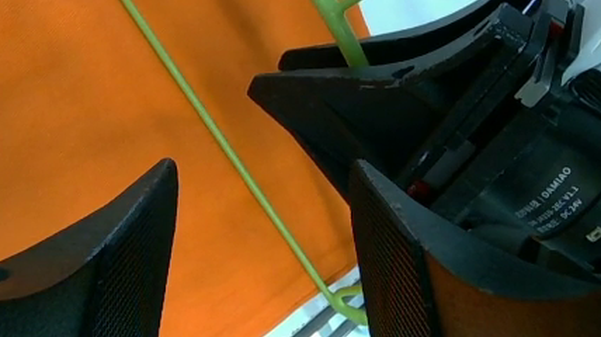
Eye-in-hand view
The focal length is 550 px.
Input: What's the sideways correction so the jaws line up with the round black motor housing?
(1) right by 11.1 centimeters
(2) left by 11.1 centimeters
Output: (1) right by 11.1 centimeters
Input: Guess how far the round black motor housing is from the lens.
(1) 19.3 centimeters
(2) 35.0 centimeters
Output: (1) 19.3 centimeters
